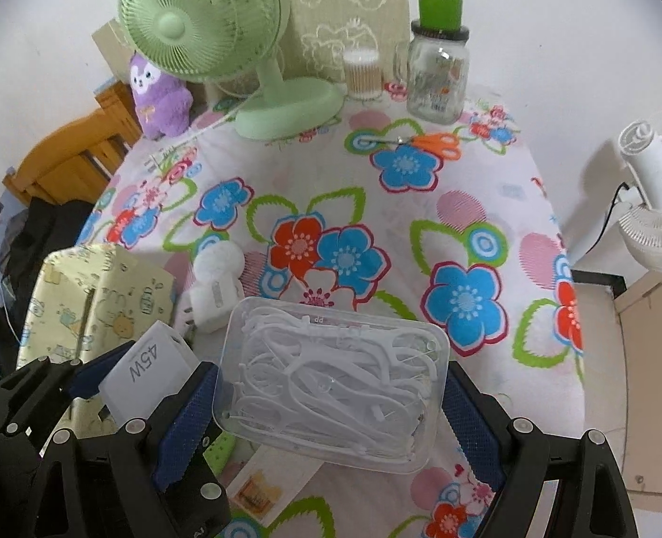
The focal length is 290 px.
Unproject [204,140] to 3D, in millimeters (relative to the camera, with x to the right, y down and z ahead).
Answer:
(-207, -215, 416)

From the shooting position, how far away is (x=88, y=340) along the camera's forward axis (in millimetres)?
154

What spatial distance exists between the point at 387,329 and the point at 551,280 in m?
0.23

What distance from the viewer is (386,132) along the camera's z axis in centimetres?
35.0

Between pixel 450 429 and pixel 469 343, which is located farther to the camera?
pixel 469 343

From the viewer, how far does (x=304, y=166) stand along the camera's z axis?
338 mm

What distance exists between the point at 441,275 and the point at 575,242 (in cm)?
56.5

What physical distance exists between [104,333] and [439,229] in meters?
0.31

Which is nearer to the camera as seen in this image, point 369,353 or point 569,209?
point 369,353

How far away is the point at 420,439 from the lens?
0.09 m

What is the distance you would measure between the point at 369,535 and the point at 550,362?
0.678ft

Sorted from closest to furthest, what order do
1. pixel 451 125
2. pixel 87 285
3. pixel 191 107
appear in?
pixel 87 285
pixel 451 125
pixel 191 107

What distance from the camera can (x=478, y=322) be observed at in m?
0.22

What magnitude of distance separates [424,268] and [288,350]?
17.6cm

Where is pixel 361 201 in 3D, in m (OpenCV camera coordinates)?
(0.031, -0.071, 0.297)

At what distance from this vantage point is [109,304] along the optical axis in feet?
0.58

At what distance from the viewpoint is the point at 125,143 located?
592 mm

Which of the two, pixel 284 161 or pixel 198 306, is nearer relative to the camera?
pixel 198 306

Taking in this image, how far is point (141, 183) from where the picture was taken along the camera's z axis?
398mm

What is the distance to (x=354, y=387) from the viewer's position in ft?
0.33

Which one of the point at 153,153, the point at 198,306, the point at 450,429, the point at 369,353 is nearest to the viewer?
the point at 369,353

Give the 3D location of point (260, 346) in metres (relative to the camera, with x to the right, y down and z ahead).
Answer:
(-0.028, 0.031, 0.112)

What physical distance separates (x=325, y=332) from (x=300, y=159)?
288 mm
